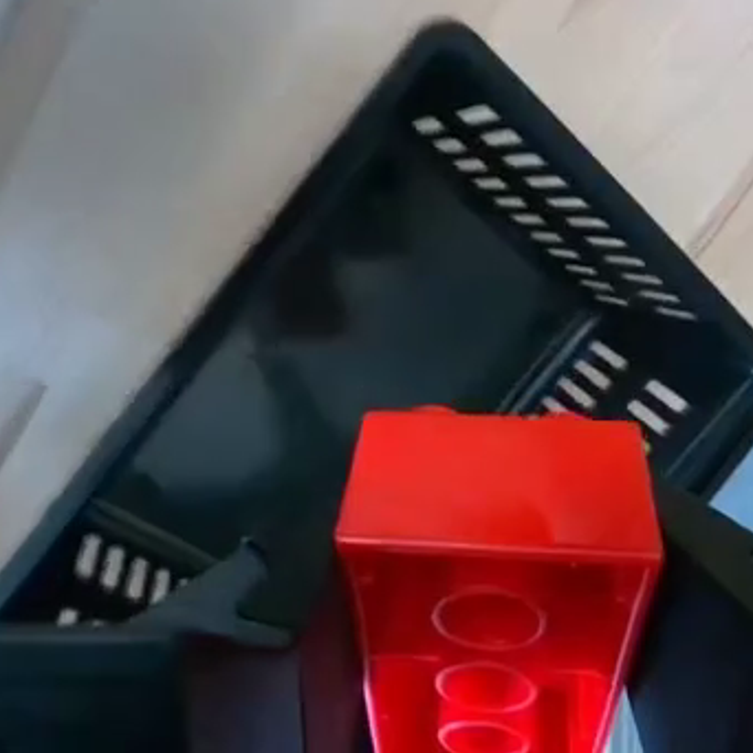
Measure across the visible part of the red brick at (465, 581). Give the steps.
True size ≈ 3.3 cm
Endpoints: (344, 581), (657, 581)
Size in the image = 657 − 344 = 313 px
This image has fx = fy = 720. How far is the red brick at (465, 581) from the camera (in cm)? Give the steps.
Distance from the camera = focal length × true size / size in the image = 720 × 3.3 / 313 = 7.6 cm
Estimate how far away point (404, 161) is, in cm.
18.0
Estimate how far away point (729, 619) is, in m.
0.068
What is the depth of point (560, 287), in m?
0.204
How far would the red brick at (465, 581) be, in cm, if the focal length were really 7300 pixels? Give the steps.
Distance from the camera = focal length × true size / size in the image = 7300 × 3.3 / 313 = 77.0 cm
